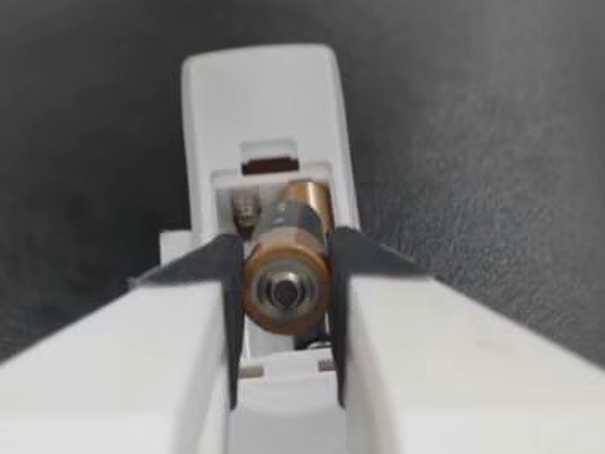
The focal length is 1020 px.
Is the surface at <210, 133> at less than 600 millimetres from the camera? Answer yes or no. yes
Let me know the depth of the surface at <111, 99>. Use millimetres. 322 millimetres, roughly.
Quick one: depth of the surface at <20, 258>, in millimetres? I'd say 288 millimetres.
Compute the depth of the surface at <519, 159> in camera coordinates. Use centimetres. The depth is 30.8 centimetres.
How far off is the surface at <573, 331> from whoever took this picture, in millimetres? Maybe 274 millimetres.
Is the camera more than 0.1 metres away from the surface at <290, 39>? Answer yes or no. yes
